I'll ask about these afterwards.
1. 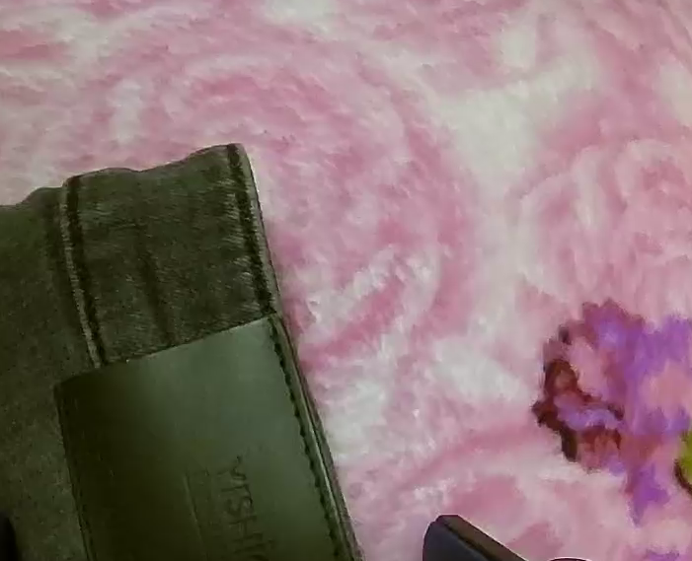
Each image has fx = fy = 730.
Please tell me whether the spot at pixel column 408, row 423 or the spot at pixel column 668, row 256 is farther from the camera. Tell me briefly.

The spot at pixel column 668, row 256, by depth.

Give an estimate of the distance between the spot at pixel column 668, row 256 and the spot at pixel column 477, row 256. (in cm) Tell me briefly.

6.4 centimeters

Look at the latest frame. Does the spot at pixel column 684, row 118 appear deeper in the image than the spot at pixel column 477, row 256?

Yes

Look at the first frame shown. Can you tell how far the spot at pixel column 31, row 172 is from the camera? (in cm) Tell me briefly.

Roughly 18.6 centimeters from the viewpoint.

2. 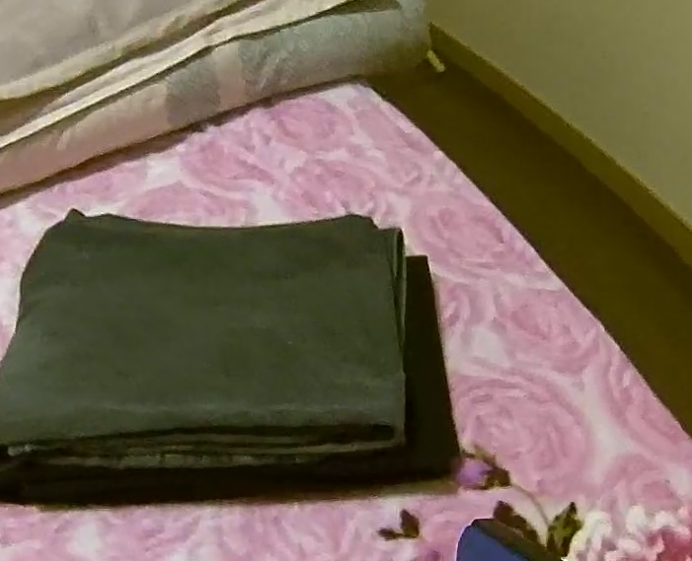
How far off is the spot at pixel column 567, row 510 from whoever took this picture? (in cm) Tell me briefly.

Approximately 47.1 centimeters.

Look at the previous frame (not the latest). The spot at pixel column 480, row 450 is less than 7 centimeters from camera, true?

No

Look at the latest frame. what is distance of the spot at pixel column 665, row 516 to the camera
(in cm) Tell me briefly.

46.2 centimeters, roughly.

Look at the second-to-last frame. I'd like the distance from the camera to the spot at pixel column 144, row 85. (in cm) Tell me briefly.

Estimated at 20.2 centimeters.

